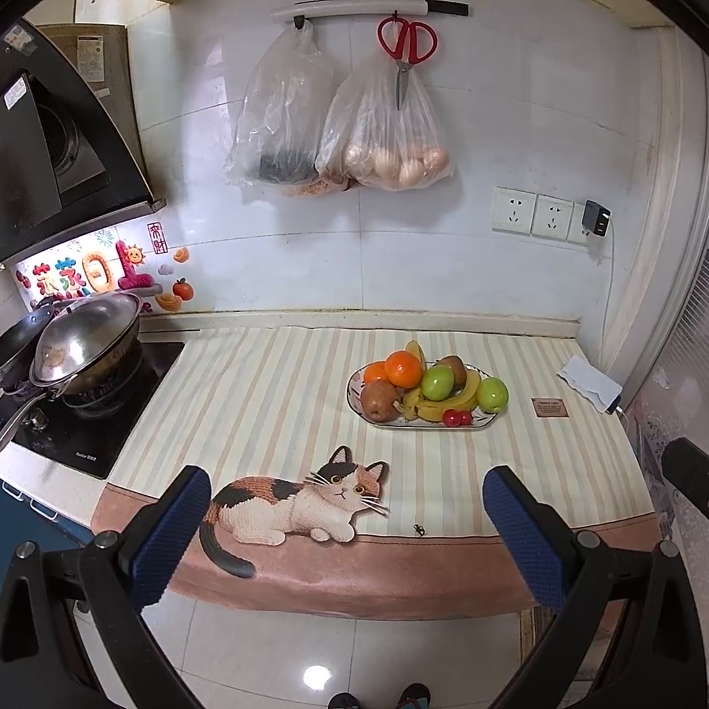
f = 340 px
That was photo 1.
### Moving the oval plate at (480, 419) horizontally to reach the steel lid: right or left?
left

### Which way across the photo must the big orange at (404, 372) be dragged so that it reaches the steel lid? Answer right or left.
left

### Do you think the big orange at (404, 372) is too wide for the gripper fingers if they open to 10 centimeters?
no

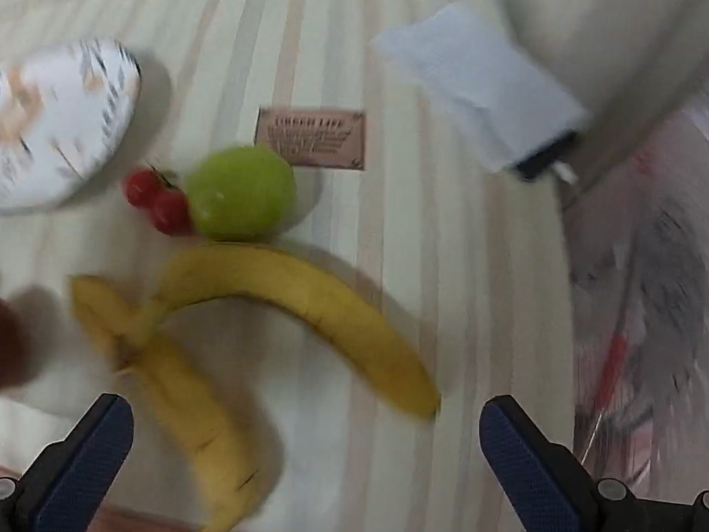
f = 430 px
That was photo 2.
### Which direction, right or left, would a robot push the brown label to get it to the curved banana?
left

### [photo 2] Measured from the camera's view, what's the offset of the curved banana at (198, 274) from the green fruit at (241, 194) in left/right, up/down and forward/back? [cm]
left by 2 centimeters, down by 4 centimeters, forward by 0 centimeters

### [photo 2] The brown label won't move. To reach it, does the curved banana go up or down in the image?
up

